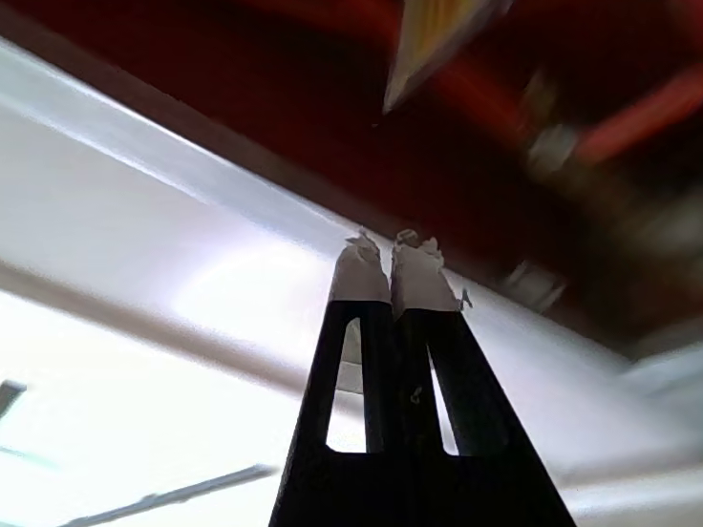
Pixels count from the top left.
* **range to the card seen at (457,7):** 226 millimetres
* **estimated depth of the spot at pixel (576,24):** 338 millimetres
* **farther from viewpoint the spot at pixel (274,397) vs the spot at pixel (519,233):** the spot at pixel (274,397)
